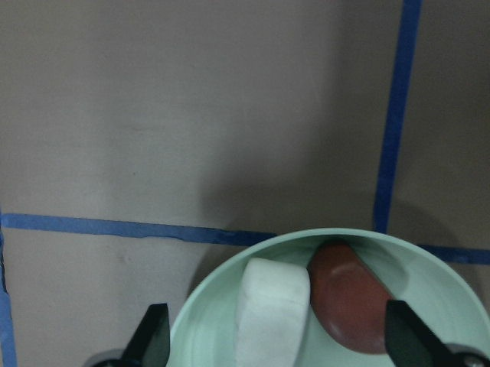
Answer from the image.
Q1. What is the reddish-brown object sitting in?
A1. the pale green bowl or dish

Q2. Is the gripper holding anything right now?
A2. It doesn't look like it's holding anything; the dark fingers are apart at the bottom edge, though the right one overlaps the reddish item in view.

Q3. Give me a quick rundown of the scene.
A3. A pale green bowl or dish sits on a grey-brown surface marked with blue tape lines. Inside it are a pale, whitish-pink elongated item and a dark reddish-brown rounded one. Dark gripper fingers show at the bottom edge.

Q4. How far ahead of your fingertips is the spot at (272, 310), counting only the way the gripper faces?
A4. 0.020 meters

